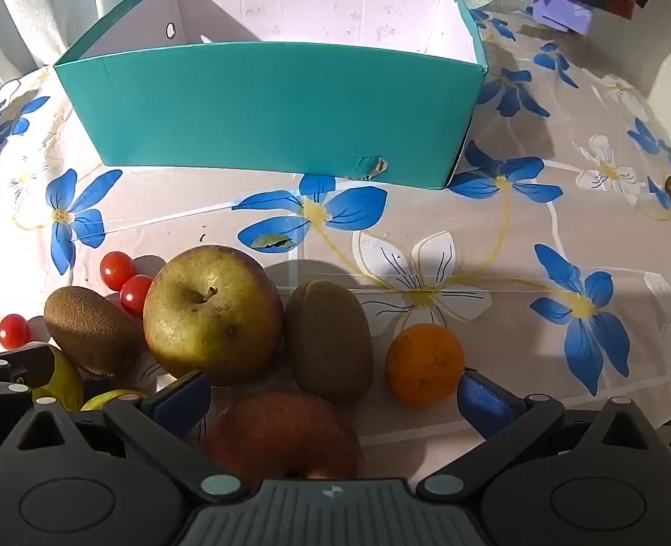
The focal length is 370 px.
From the look of it, the fuzzy brown kiwi located at [330, 340] is 182 mm from the camera.
The distance from the camera to the spot at pixel [21, 227] is 247 mm.
The estimated depth of the spot at pixel [537, 139] from the camera is 309 mm.
The spot at pixel [382, 128] and the spot at pixel [426, 220] sit about 72 mm from each other.
The straight-line distance between the fuzzy brown kiwi located at [330, 340] and the dull red apple located at [284, 433] is 55 mm.
